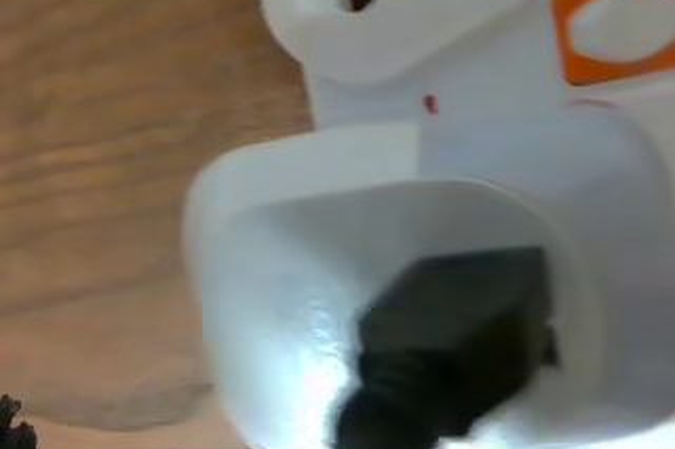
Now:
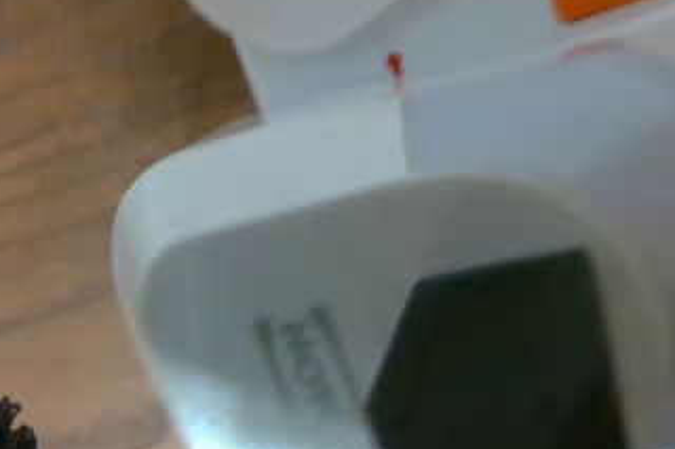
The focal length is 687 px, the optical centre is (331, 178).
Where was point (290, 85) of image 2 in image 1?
[344, 110]
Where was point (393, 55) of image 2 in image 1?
[429, 96]
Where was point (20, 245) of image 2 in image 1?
[96, 225]
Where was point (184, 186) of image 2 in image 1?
[249, 170]
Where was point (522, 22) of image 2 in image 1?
[535, 81]
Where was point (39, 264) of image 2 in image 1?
[110, 243]
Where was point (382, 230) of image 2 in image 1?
[394, 217]
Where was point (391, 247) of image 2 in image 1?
[399, 231]
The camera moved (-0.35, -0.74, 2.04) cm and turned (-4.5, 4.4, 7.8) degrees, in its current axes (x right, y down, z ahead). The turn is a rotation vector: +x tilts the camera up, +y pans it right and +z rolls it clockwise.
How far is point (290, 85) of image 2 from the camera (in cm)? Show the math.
In image 1: (344, 110)
Lens distortion: small
With the camera's turn undone = (344, 110) rotated by (4.5, -4.4, -7.8) degrees = (278, 57)
Parallax in y = 57 - 85 = -28 px
Pixels from centre = 57 - 178 = -121 px
Depth = (focal length * move down - pixels from centre * move ahead) / parallax = (687 * (-0.74) - (-121) * 2.04) / (-28) = (-508.38 - (-246.84)) / (-28) = -261.54 / (-28) = 9.3 cm
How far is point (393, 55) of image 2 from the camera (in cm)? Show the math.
In image 1: (429, 96)
Lens distortion: small
With the camera's turn undone = (429, 96) rotated by (4.5, -4.4, -7.8) degrees = (361, 32)
Parallax in x = 361 - 393 = -32 px
Pixels from centre = 361 - 331 = 30 px
Depth = (focal length * move right - pixels from centre * move ahead) / parallax = (687 * (-0.35) - 30 * 2.04) / (-32) = (-240.45 - 61.2) / (-32) = -301.65 / (-32) = 9.4 cm
